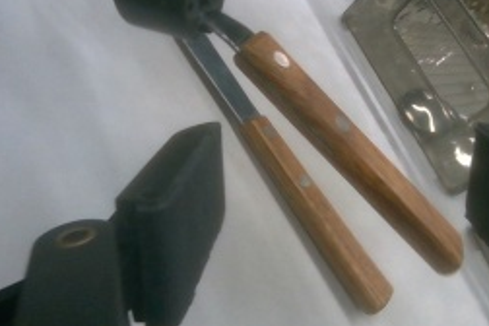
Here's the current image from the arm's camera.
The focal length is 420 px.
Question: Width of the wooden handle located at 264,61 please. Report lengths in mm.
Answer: 14 millimeters

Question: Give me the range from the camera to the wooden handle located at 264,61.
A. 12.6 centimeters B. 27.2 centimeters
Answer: A

